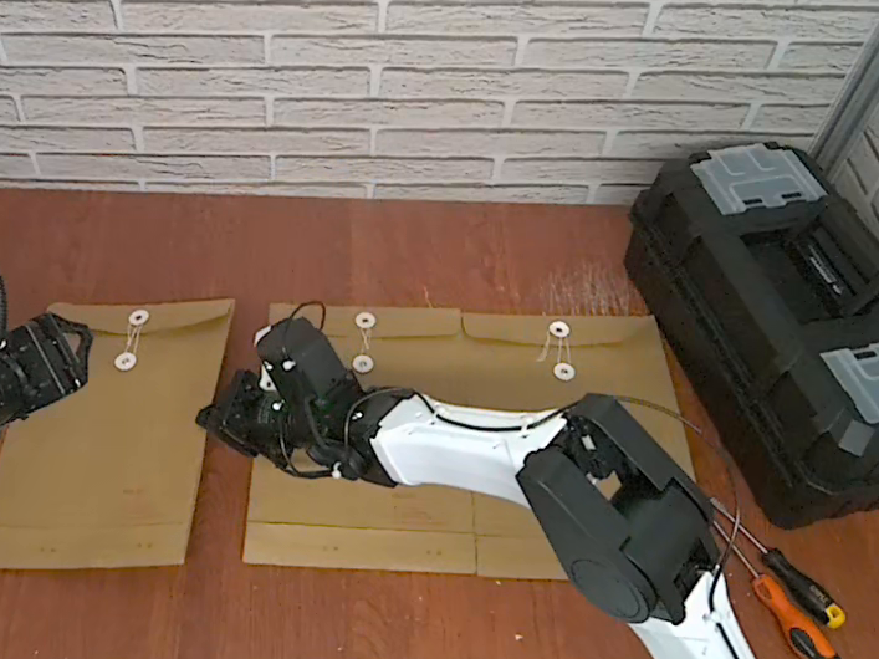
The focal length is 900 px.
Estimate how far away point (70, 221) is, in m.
1.22
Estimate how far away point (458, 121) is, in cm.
117.2
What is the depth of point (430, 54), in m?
1.10
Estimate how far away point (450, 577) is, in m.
0.91
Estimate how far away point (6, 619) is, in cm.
87.9
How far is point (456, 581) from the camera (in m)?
0.90
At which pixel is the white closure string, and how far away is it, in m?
(557, 331), 1.096 m
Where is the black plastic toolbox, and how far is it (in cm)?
(760, 284), 93.9 cm
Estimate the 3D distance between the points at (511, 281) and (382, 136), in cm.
25.5
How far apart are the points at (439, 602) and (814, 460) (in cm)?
38.2
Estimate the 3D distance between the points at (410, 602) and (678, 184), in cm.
55.1
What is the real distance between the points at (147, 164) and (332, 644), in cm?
67.1
